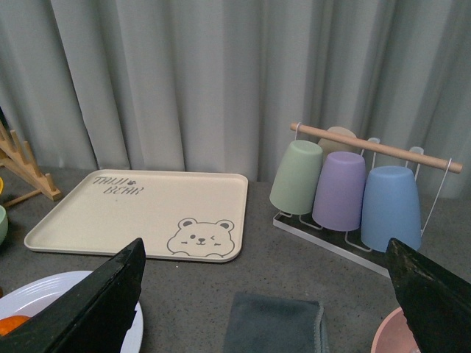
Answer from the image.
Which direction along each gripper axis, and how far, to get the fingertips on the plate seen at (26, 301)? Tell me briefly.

0.289 m to the left, 0.266 m down and 0.179 m forward to get there.

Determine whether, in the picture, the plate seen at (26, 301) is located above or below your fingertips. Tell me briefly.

The plate seen at (26, 301) appears below the fingertips in the picture.

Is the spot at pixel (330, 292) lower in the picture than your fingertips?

Yes.

